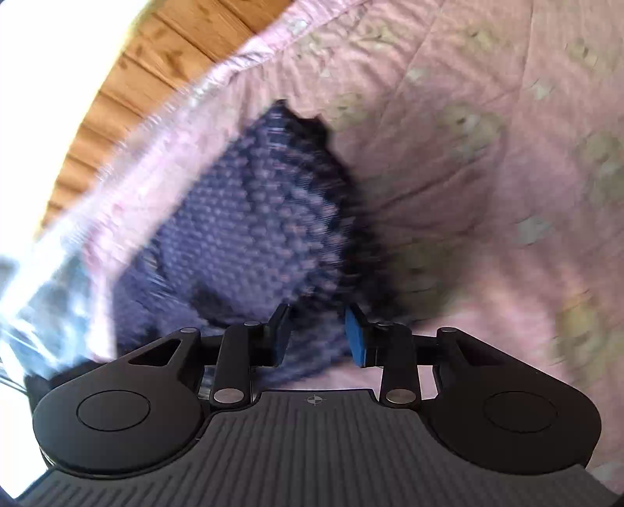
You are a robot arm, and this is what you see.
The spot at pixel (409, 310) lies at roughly 17.2 centimeters from the camera.
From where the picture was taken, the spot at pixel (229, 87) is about 36.7 centimeters away.
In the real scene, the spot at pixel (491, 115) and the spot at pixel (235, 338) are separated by 22.5 centimeters, point to point.
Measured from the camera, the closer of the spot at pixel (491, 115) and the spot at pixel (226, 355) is the spot at pixel (226, 355).
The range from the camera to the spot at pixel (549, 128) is 14.2 centimeters.
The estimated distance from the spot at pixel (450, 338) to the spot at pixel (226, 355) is 6.9 centimeters.
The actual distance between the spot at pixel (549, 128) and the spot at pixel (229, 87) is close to 41.5 centimeters.
